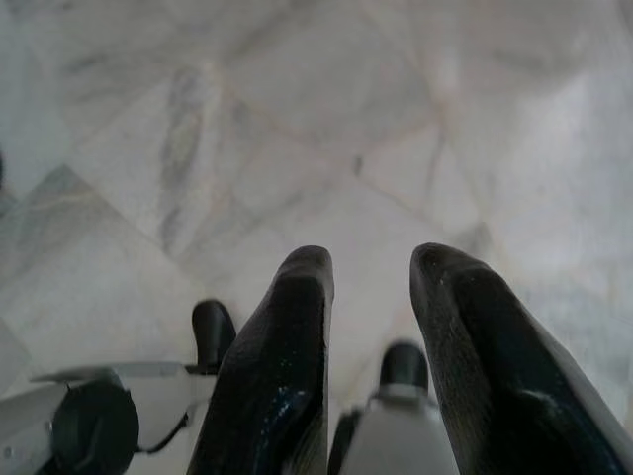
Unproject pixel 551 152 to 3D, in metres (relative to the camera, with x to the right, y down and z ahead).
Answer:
(0.385, -0.127, 0.645)

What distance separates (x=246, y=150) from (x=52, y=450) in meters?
0.56

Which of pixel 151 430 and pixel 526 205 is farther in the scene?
pixel 526 205

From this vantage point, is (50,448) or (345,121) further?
(345,121)

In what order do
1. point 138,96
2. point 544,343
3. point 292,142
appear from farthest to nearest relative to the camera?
point 138,96
point 292,142
point 544,343

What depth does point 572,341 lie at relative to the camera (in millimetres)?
595

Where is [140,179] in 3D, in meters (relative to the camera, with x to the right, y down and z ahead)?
(-0.341, -0.104, 0.803)

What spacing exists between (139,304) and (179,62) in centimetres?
50.4

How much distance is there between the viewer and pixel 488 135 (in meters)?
0.67

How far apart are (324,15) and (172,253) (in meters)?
0.56

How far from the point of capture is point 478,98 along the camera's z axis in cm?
68.4

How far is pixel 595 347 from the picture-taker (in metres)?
0.59

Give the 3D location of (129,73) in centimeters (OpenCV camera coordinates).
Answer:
(-39.8, -34.3, 87.5)

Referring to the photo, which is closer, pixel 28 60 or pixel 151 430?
pixel 151 430

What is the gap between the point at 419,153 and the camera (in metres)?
0.68

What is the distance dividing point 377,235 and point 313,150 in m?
0.19

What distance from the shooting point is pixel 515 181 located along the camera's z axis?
64.6cm

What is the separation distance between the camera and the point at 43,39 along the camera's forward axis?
936 mm

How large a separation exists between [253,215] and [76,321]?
40.8 cm

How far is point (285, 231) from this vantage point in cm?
70.7

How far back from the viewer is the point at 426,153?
67.9 centimetres

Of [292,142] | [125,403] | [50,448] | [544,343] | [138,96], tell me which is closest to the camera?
[544,343]

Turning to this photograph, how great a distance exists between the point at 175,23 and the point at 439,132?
61.9 cm
